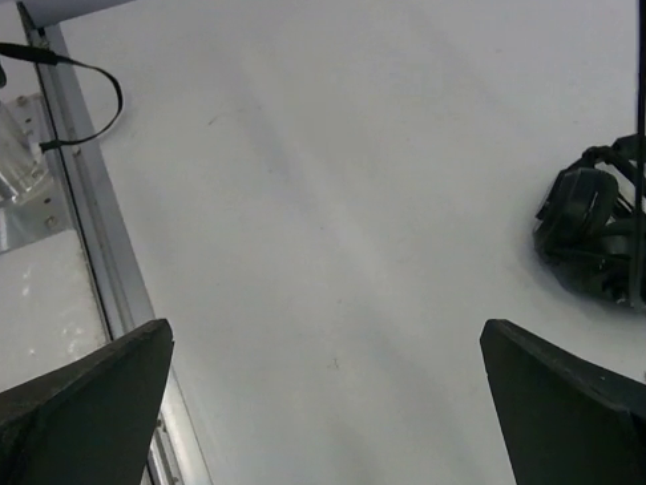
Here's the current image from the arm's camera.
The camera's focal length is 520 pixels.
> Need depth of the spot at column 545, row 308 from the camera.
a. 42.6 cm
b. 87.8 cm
a. 42.6 cm
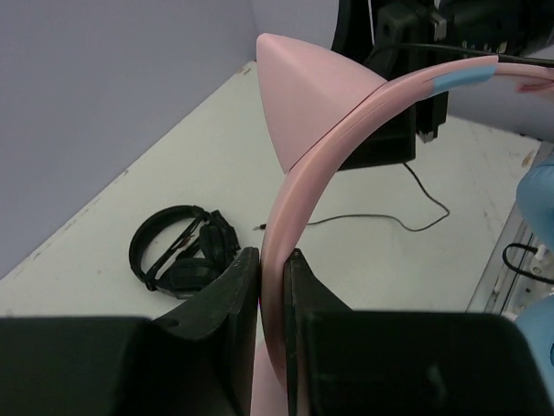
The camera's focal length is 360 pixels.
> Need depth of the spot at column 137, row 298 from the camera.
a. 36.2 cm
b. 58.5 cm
b. 58.5 cm
